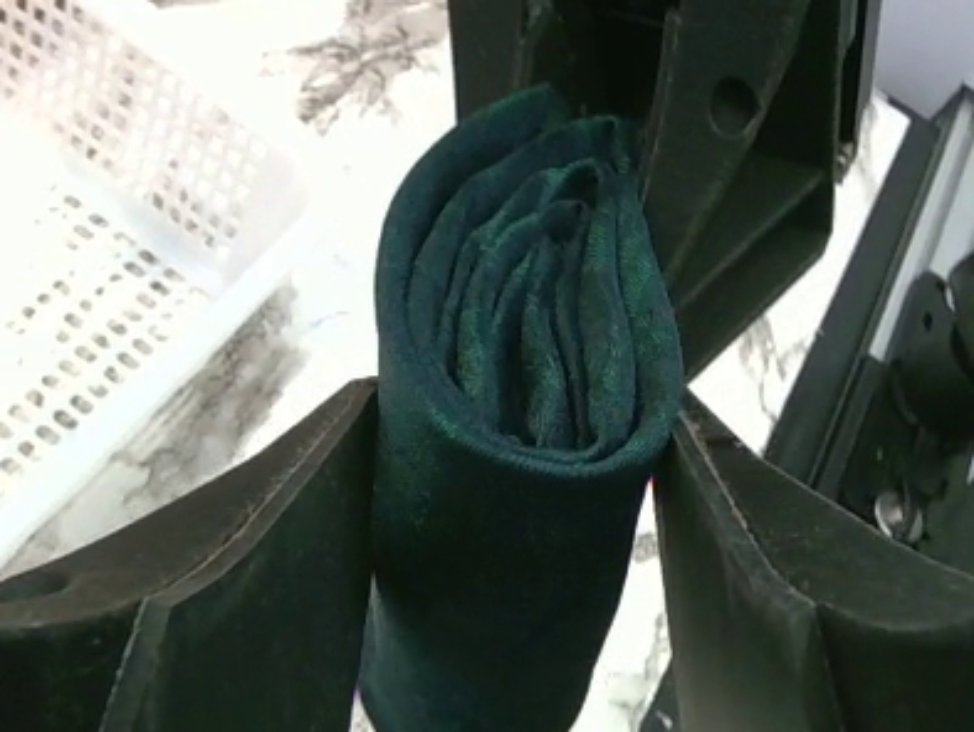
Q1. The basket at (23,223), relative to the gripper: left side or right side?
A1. left

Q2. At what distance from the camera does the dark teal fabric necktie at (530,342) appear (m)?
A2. around 0.136 m

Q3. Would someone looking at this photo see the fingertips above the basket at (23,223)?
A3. no

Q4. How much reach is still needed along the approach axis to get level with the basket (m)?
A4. around 0.239 m

